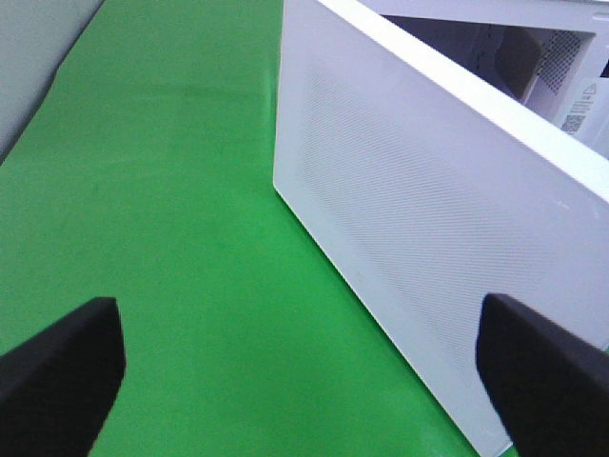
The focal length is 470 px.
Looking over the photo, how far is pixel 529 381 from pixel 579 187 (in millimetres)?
144

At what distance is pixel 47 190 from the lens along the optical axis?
53.5 cm

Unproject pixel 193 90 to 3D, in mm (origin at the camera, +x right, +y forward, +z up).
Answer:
(-163, 704, 175)

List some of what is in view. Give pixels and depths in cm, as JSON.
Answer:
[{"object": "door", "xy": [419, 210], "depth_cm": 31.6}]

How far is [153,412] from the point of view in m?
0.363

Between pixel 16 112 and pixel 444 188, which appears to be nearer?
pixel 444 188

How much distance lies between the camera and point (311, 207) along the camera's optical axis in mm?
461

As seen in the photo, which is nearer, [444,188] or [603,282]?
[603,282]

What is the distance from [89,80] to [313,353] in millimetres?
551

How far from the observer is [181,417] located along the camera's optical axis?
0.361 m

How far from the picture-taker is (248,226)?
50.8 centimetres

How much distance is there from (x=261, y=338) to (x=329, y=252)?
10.5 centimetres

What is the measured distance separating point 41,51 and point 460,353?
70.9cm

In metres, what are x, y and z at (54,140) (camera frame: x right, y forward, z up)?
(-0.315, 0.603, 0.086)

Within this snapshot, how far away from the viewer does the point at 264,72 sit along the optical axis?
2.471 ft

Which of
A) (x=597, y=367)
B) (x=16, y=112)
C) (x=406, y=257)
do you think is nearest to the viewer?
(x=597, y=367)

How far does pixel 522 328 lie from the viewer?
100 mm

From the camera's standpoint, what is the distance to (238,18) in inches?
35.31
